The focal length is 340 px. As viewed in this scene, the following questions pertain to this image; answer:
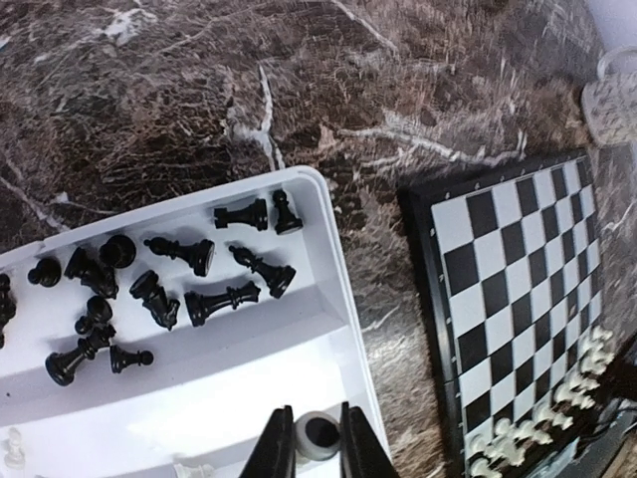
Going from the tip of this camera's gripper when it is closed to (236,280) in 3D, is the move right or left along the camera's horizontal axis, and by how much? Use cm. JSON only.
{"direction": "left", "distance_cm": 4.3}

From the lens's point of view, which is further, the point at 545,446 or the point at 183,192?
the point at 545,446

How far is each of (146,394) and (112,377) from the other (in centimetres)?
3.3

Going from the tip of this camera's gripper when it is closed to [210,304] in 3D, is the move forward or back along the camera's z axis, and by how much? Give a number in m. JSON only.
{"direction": "forward", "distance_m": 0.078}

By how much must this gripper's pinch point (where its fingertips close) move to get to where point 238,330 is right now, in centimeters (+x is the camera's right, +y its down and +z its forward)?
(-4.3, -0.4, 9.2)

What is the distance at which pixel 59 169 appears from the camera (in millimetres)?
154

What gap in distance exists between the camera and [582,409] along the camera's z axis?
340 mm

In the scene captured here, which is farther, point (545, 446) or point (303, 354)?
point (545, 446)

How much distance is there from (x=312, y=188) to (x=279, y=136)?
5.2 centimetres

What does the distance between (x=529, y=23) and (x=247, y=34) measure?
339 mm

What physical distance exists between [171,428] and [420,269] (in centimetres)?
18.9

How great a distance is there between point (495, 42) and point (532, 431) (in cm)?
38.1

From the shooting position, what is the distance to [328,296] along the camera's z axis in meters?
0.18

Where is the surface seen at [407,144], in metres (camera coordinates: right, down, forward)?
(0.068, -0.066, 0.225)

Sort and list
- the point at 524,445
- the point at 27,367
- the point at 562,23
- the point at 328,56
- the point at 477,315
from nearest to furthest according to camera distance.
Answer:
the point at 27,367 → the point at 328,56 → the point at 477,315 → the point at 524,445 → the point at 562,23

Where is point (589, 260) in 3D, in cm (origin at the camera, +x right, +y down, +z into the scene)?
(31.3, 2.2, 29.3)

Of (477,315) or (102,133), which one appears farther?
(477,315)

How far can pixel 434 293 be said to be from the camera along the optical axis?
0.21m

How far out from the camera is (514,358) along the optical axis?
24.7 centimetres

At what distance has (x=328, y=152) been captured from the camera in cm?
20.6

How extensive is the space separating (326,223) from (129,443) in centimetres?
17.6

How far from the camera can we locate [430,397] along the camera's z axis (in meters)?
0.24

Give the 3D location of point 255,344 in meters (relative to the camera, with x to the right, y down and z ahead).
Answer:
(-0.030, 0.056, 0.177)

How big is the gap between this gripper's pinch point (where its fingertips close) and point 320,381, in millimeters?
115

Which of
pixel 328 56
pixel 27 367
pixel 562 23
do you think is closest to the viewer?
pixel 27 367

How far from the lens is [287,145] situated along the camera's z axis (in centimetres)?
19.7

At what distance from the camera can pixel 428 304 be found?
8.71 inches
